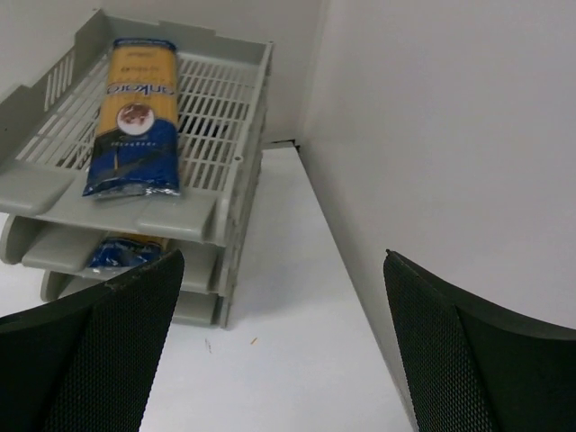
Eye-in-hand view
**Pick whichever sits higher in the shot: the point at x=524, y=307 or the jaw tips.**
The jaw tips.

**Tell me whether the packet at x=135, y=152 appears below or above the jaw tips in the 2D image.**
Above.

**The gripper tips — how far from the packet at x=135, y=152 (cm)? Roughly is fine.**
About 26 centimetres.

